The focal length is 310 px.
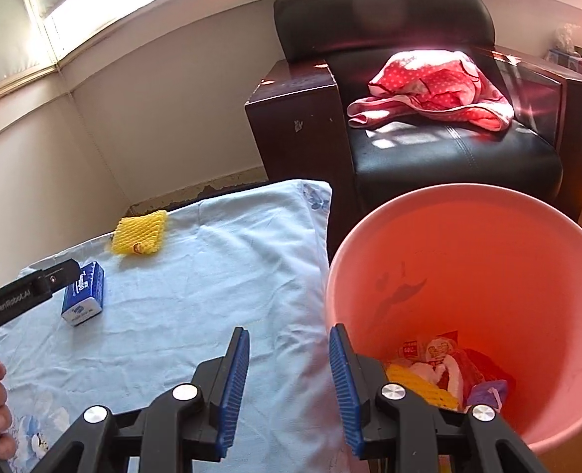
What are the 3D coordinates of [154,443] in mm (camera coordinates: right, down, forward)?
(-32, 47, 54)

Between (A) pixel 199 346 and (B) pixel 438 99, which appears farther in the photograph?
(B) pixel 438 99

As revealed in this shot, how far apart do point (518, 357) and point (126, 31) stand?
4.918 ft

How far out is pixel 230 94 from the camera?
1181 mm

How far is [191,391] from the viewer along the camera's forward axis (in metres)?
0.074

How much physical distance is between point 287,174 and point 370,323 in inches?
16.39

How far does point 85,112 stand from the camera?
3.766 feet

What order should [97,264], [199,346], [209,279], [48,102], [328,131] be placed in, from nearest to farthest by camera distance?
[199,346], [209,279], [97,264], [328,131], [48,102]

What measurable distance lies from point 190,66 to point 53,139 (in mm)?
674

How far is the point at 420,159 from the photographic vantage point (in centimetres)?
60.7

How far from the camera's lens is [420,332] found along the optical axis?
0.329 m

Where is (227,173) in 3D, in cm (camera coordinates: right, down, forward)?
(-30.4, -30.6, 145.0)

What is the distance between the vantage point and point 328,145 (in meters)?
0.583

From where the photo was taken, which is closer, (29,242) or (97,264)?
(97,264)

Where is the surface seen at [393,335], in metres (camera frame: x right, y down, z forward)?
(0.116, 0.110, 0.320)

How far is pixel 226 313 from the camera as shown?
0.256 m

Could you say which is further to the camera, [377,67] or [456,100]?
[377,67]

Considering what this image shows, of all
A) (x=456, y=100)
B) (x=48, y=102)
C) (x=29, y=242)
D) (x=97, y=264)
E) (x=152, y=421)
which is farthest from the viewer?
(x=48, y=102)

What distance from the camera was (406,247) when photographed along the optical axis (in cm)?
27.0

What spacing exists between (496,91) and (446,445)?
103.6cm

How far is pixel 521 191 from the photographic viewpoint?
0.563m

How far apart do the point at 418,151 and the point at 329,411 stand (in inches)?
23.62

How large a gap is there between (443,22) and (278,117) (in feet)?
2.613
